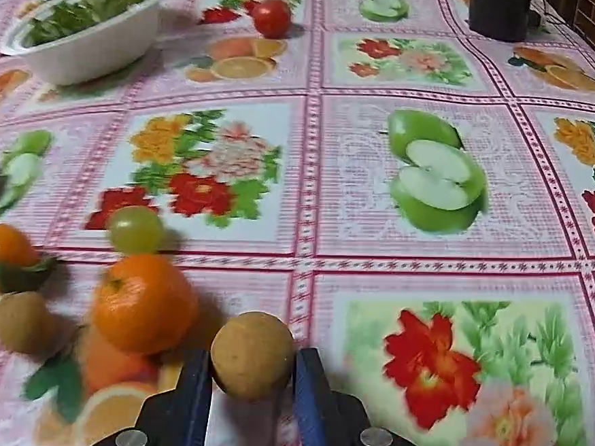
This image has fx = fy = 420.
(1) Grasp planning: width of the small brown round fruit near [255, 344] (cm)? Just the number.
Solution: 2.3
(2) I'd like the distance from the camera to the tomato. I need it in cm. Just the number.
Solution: 29.2
